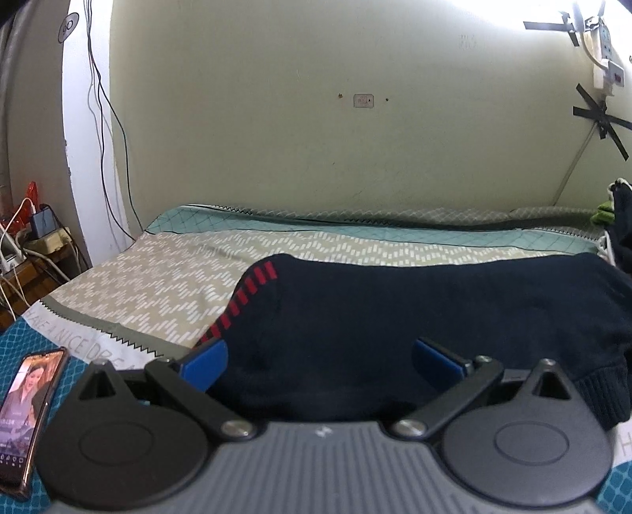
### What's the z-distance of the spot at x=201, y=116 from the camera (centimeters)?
It's about 50.4 cm away.

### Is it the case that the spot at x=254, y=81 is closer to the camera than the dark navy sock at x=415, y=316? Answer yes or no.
No.

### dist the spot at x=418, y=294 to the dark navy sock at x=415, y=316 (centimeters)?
Looks like 2.1 cm.

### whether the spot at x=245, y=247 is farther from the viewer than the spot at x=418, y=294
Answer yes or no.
Yes.

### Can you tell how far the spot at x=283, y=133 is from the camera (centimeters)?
50.1 cm, roughly.

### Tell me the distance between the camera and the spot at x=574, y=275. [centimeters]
Looks like 20.7 cm.

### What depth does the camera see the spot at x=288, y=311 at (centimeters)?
Roughly 18.9 cm from the viewpoint.

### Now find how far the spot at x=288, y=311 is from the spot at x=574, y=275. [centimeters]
Close to 26.4 cm.

